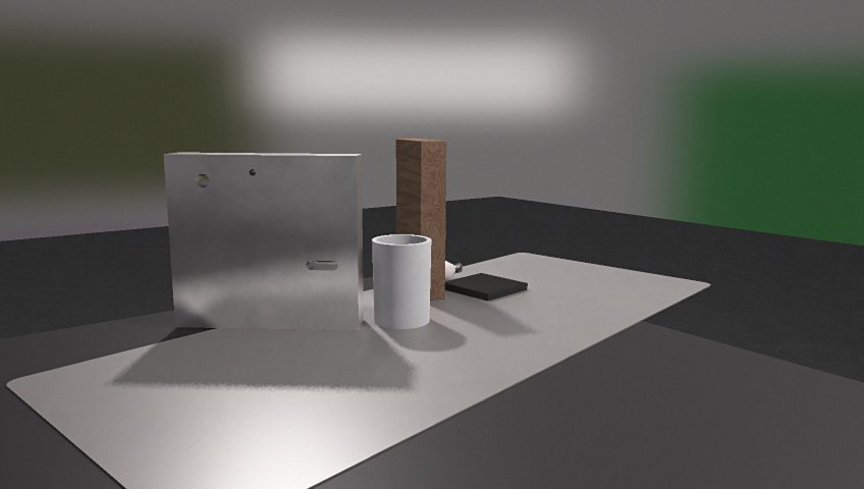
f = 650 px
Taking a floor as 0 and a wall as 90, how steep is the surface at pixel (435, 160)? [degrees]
90°

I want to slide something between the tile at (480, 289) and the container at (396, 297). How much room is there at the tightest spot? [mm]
87mm

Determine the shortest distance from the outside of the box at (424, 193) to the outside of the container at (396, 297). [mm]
42mm

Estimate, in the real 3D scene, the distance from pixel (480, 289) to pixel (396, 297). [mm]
146mm

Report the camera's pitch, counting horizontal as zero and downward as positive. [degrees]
11°

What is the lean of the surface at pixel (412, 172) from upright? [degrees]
0°

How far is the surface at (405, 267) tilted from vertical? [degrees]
1°

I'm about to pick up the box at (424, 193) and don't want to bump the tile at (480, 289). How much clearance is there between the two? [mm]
12mm

